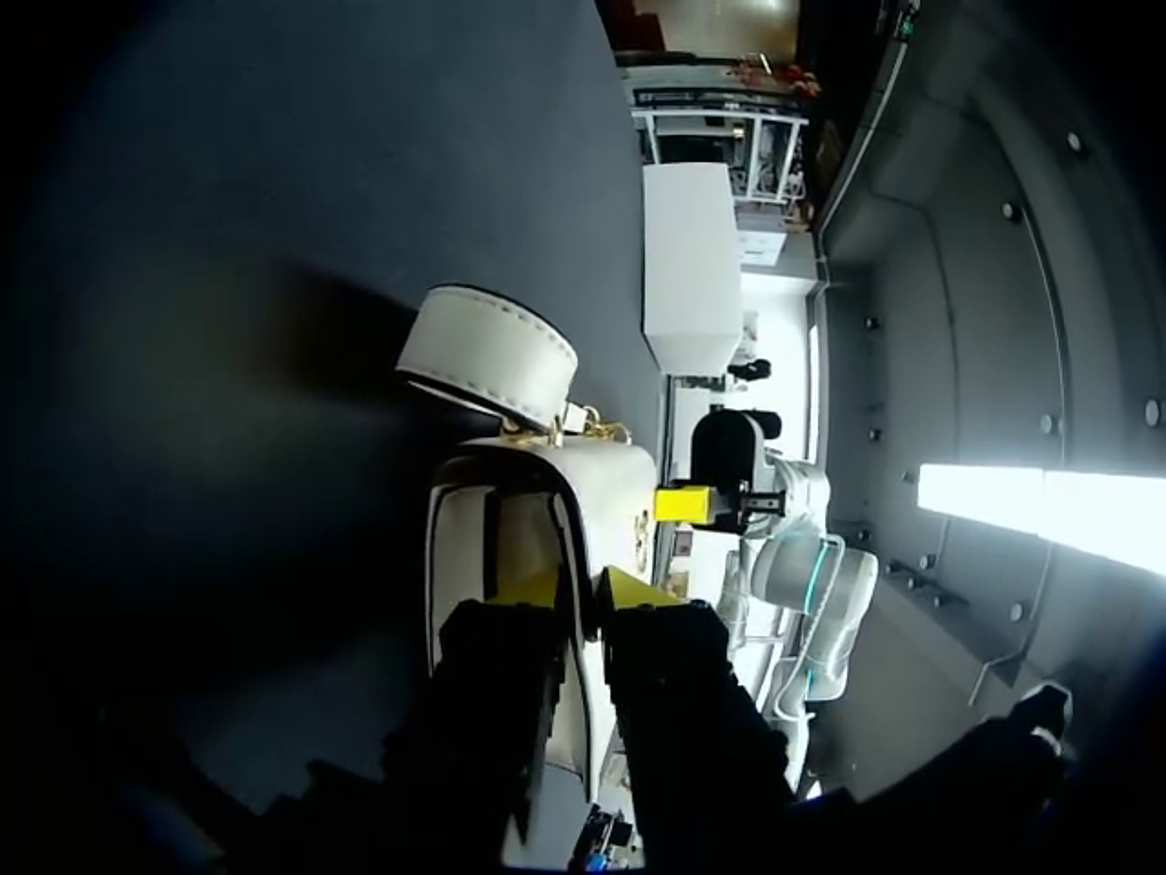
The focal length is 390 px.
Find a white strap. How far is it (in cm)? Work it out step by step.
Pixel: (489, 356)
Opposite edges: (474, 400), (516, 301)
Apparent span = sqrt((516 - 474)^2 + (400 - 301)^2) = 108 px
True span ≈ 2.4 cm
Distance from the camera = focal length * true span / apparent span = 390 * 2.4 / 108 = 8.7 cm
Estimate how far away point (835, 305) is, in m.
4.230
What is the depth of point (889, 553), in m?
2.913
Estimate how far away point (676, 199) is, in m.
0.541
